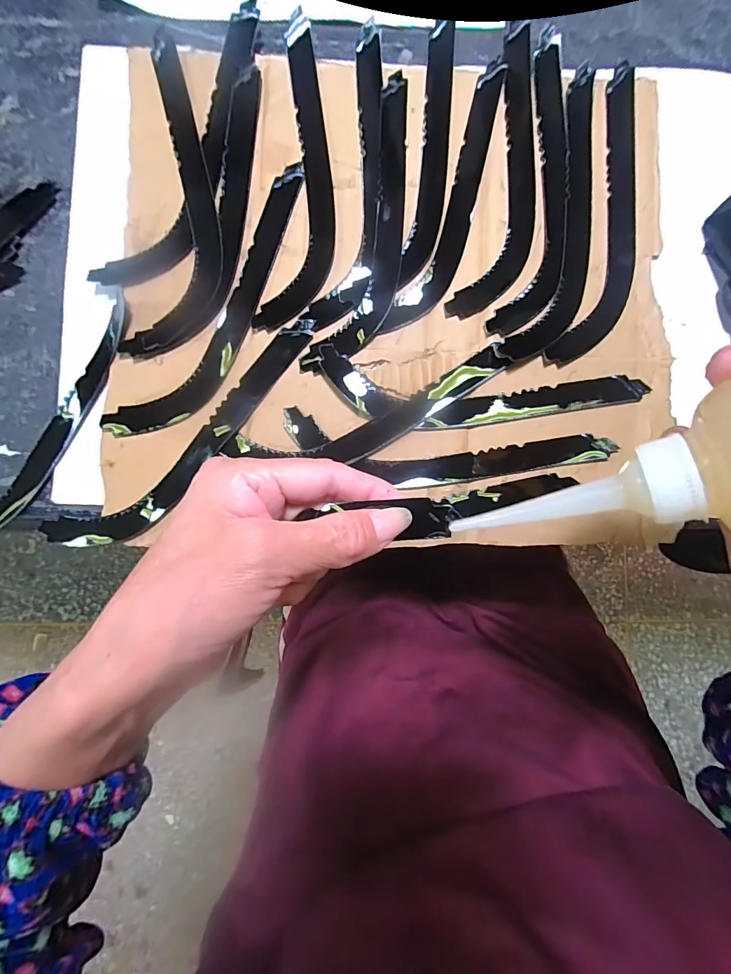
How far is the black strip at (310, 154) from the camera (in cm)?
28.6
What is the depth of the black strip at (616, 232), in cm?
28.9
